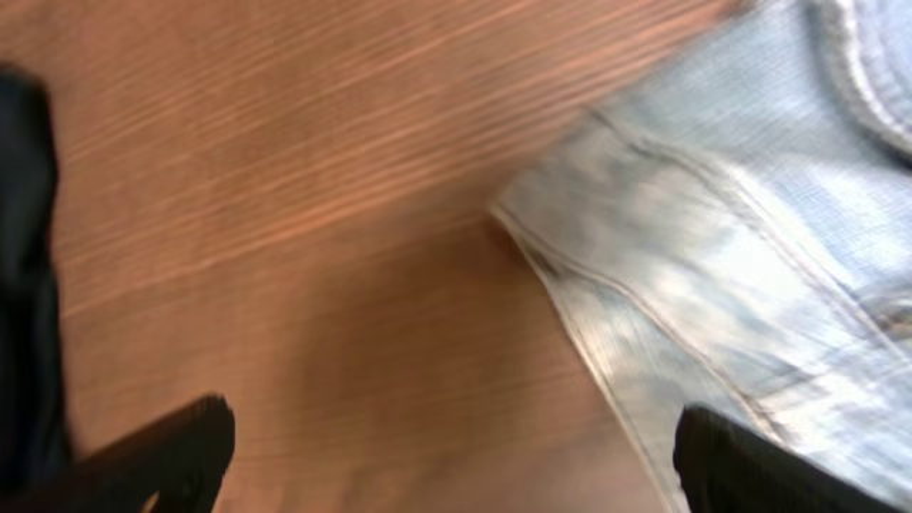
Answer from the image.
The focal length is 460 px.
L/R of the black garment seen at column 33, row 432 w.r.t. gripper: Left
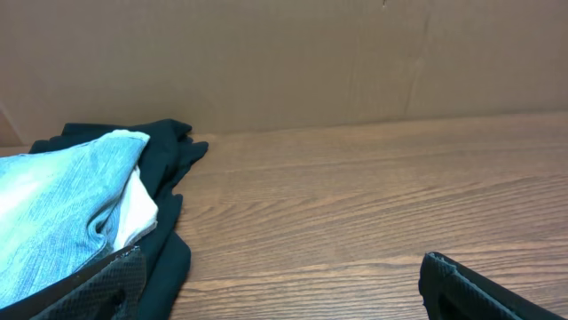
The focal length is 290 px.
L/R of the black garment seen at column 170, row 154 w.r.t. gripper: Left
